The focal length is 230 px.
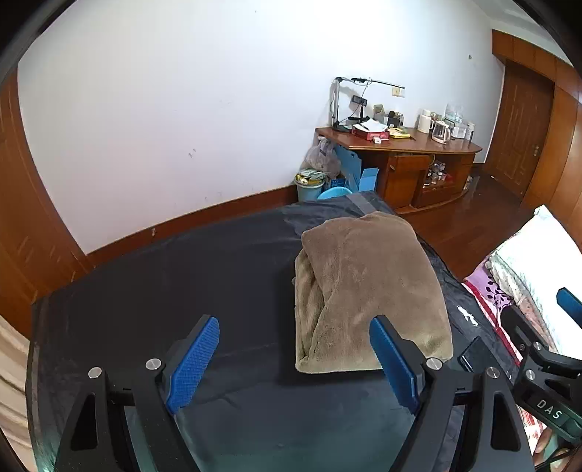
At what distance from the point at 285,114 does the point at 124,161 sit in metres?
1.111

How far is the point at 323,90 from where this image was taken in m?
1.328

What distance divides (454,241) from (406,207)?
479mm

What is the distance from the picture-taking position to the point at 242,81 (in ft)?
3.707

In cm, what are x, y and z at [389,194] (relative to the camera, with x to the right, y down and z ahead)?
(69.8, -30.1, 148.1)

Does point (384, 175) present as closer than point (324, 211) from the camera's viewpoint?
No

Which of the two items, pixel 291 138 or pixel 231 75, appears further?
pixel 291 138

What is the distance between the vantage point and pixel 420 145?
135.3cm

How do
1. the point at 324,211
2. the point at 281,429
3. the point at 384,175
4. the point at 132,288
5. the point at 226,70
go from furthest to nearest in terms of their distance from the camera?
the point at 384,175 > the point at 226,70 > the point at 324,211 > the point at 132,288 > the point at 281,429

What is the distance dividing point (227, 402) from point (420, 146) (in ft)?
5.738

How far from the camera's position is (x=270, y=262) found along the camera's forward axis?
491mm

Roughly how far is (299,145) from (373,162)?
0.543m

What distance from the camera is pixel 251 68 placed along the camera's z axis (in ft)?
3.565

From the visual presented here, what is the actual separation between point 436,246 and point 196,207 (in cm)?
178.6

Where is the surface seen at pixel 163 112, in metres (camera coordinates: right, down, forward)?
(-0.762, -0.760, 1.056)

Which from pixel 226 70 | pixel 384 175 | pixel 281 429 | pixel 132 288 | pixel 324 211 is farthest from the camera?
pixel 384 175

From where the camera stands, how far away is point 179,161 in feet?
4.276

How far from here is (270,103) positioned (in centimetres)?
129.3

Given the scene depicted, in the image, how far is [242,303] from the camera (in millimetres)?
421

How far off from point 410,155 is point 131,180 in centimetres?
188.0

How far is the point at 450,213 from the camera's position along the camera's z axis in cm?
167.7

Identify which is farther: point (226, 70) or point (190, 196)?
point (190, 196)

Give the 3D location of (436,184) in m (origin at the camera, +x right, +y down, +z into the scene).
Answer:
(1.253, -0.465, 1.621)
